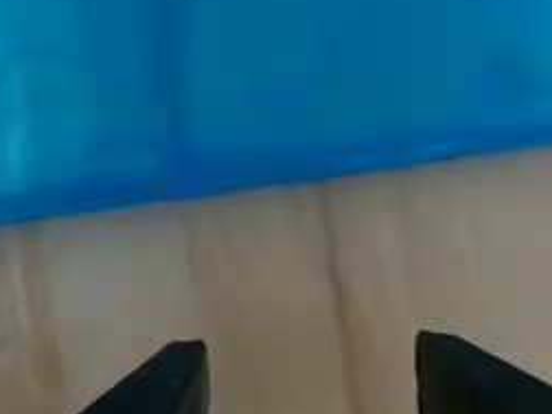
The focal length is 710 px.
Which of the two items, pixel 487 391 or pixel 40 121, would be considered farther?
pixel 40 121

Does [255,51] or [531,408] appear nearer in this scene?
[531,408]

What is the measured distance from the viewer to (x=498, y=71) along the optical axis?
0.124 meters

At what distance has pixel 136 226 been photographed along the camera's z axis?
0.367 ft

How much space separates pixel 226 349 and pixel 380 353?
2.6 centimetres

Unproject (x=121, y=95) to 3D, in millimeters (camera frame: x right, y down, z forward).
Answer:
(-24, -17, 111)

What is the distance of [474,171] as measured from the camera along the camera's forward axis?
130 millimetres

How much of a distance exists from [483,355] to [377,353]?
0.090 ft

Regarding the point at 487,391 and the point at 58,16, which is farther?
the point at 58,16

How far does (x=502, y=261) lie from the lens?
12.8 cm

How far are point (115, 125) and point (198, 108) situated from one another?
0.044ft

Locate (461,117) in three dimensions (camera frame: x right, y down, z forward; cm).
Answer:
(3.1, -1.5, 12.2)

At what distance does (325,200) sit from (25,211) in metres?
0.049

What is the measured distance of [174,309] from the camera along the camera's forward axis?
4.48 inches

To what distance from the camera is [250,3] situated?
4.55 inches

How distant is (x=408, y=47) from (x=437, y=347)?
0.051 m

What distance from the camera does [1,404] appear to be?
107mm

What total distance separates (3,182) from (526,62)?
0.090 meters

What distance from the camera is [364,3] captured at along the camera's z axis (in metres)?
0.120

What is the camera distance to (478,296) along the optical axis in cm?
12.6

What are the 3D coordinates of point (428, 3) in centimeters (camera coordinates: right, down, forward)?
(2.5, -3.4, 12.2)
